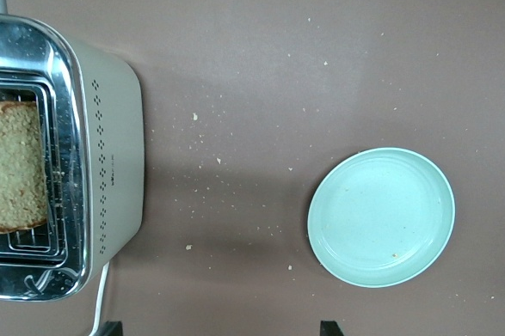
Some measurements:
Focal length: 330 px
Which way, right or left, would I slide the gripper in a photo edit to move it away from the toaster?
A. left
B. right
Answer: B.
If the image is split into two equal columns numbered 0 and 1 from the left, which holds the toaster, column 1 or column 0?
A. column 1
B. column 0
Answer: B.
